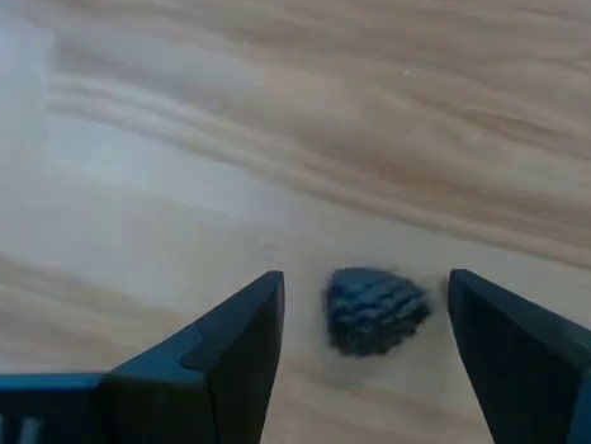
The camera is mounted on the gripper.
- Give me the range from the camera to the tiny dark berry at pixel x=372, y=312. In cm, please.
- Somewhere near 11.0 cm.
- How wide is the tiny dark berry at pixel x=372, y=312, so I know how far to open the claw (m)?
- The tiny dark berry at pixel x=372, y=312: about 0.028 m.
